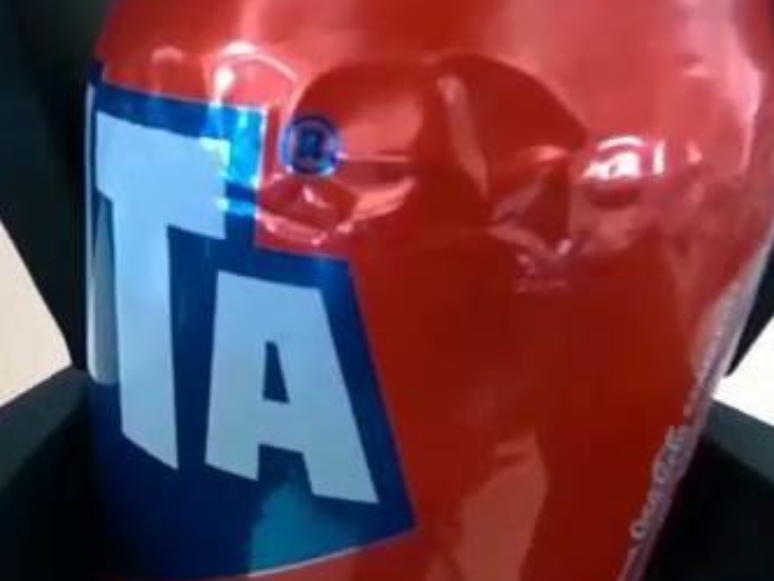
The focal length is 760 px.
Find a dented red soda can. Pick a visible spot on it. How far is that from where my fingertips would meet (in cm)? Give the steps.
Where the fingertips would meet: at (359, 383), depth ≈ 10.9 cm
Dented red soda can: at (435, 228), depth ≈ 5.4 cm
Ahead = object depth - fingertip depth = 5.4 - 10.9 = -5.5 cm
Right of the fingertips ≈ 0.0 cm
Down from the fingertips ≈ -2.0 cm
Total distance = √(ahead² + right² + down²) = √((-5.5)² + 0.0² + (-2.0)²) = 5.9 cm
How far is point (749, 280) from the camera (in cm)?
6.3
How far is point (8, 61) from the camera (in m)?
0.070
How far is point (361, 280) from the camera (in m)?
0.056
